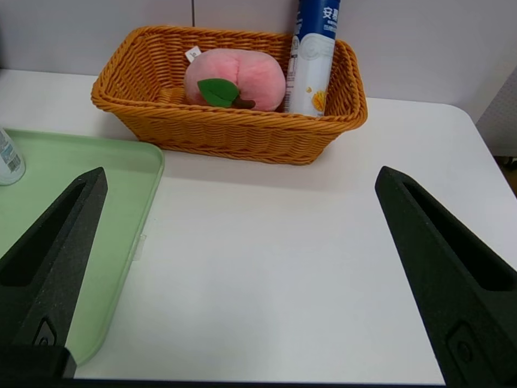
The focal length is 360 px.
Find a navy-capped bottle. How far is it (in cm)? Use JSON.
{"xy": [312, 40], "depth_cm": 39.8}
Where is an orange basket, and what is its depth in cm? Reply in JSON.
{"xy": [137, 88], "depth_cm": 47.1}
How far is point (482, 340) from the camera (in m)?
0.07
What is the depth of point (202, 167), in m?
0.43
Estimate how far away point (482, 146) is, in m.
0.46
